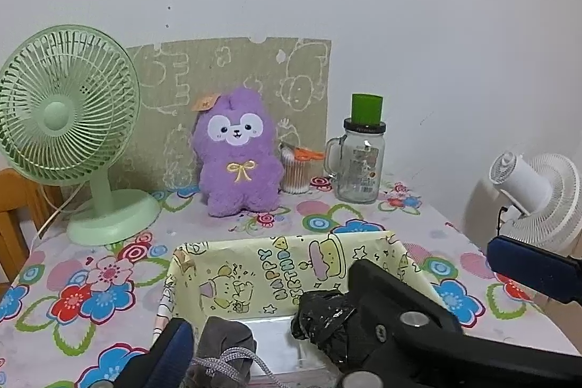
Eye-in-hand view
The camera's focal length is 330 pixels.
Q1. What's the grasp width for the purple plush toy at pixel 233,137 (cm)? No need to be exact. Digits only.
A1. 12

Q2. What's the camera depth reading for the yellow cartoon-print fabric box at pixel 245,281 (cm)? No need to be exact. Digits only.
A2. 28

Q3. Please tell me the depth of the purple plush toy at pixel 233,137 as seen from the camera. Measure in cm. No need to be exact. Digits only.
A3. 49

